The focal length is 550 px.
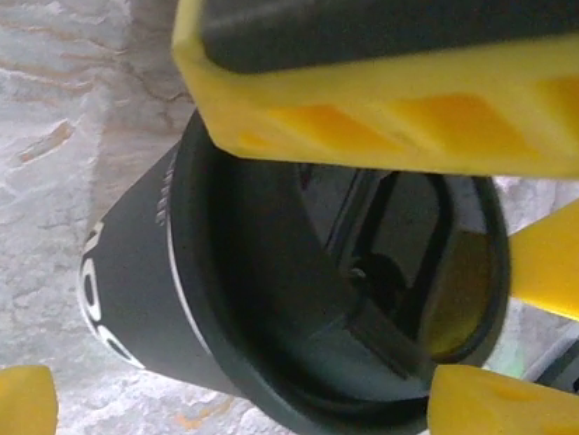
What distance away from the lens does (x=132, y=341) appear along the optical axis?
144 millimetres

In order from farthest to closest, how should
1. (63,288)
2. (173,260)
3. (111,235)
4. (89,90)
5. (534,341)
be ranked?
(534,341) > (89,90) > (63,288) > (111,235) > (173,260)

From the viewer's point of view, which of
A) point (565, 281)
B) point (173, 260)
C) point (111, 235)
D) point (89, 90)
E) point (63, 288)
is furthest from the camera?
point (89, 90)

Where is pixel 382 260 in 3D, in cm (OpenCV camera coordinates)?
(1.8, 0.8, 10.9)

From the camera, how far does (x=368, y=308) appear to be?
9.7cm

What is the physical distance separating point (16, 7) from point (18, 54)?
0.75 inches

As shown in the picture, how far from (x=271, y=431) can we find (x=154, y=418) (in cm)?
5.4

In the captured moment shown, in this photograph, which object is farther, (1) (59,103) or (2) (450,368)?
(1) (59,103)

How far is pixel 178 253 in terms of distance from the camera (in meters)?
0.10

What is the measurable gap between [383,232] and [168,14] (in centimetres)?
17.4

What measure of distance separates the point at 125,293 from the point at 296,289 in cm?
5.8

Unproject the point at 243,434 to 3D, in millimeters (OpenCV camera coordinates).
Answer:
(-19, 85, 221)

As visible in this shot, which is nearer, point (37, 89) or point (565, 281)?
point (565, 281)

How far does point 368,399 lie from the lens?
10.7 centimetres

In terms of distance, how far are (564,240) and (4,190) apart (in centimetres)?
16.7

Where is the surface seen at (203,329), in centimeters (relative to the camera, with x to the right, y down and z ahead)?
(-1.5, 2.0, 9.8)

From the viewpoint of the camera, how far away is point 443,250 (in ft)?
0.39

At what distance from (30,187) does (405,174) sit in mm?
133

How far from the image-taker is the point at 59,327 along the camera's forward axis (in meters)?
0.18

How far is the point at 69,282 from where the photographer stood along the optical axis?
18.8cm

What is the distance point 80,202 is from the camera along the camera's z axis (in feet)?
0.64

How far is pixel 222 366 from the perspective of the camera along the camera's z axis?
0.10m

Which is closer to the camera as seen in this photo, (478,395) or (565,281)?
(478,395)
